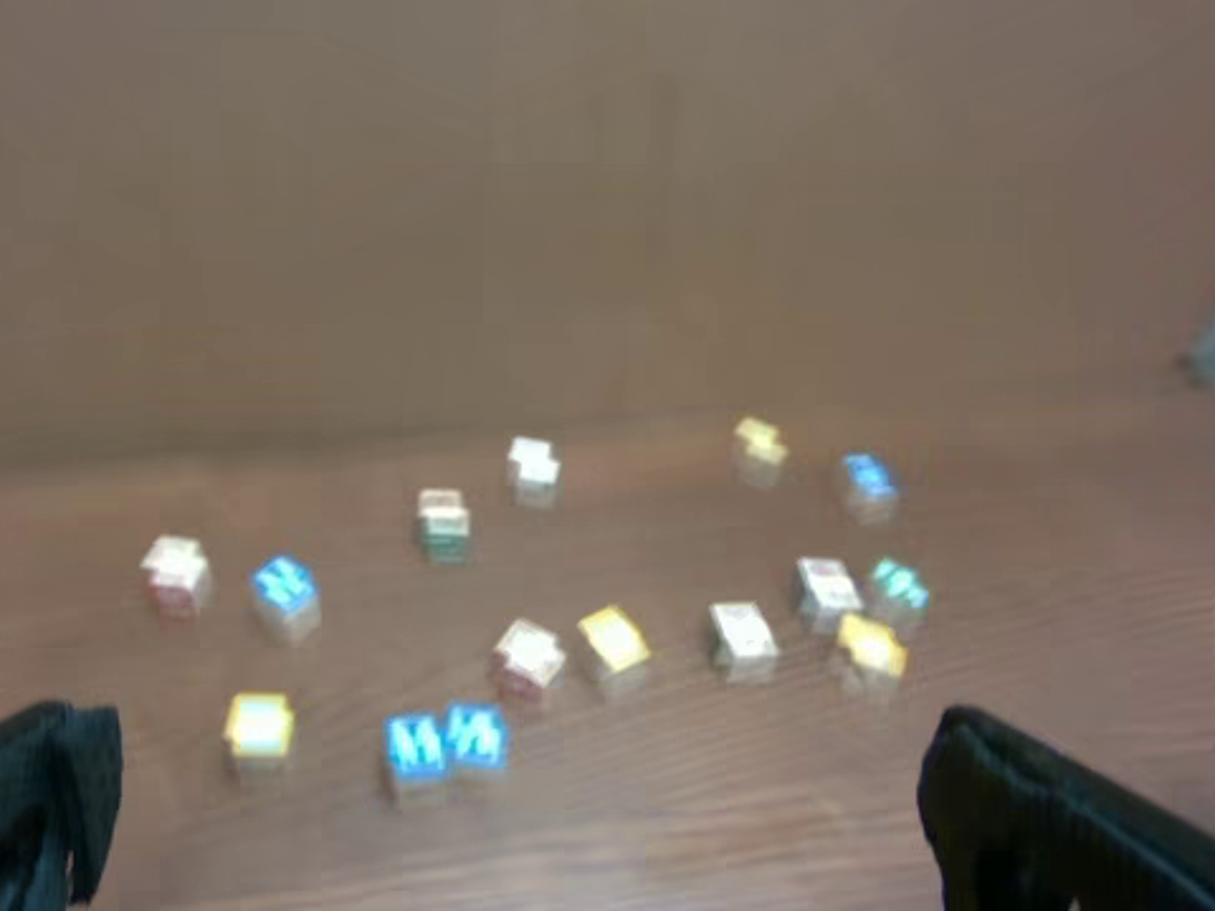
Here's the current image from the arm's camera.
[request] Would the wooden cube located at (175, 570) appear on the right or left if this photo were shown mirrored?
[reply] right
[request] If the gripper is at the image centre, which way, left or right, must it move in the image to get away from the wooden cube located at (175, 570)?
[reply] right
